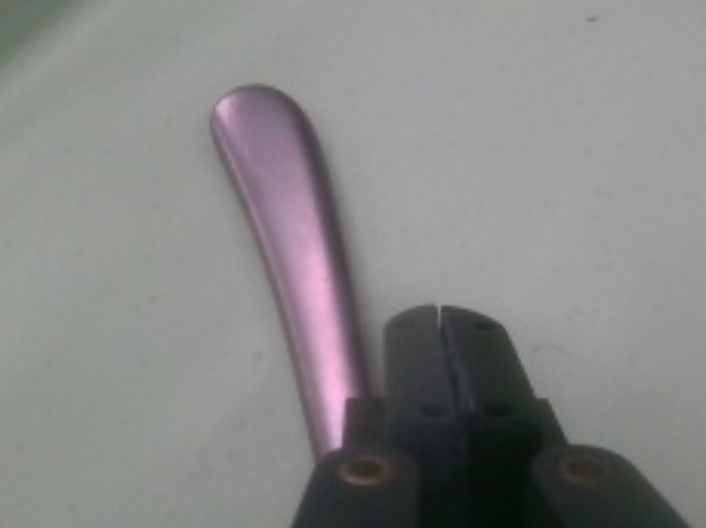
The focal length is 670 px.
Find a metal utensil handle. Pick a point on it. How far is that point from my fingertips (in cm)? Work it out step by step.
Where the fingertips would meet: at (430, 366), depth ≈ 11.4 cm
Metal utensil handle: at (291, 242), depth ≈ 12.3 cm
Forward = object depth - fingertip depth = 12.3 - 11.4 = 0.9 cm
Right of the fingertips ≈ -2.5 cm
Down from the fingertips ≈ -2.2 cm
Total distance = sqrt(forward^2 + right^2 + down^2) = sqrt(0.9^2 + (-2.5)^2 + (-2.2)^2) = 3.4 cm
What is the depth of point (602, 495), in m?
0.07
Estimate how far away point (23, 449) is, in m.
0.11
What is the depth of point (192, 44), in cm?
14.0
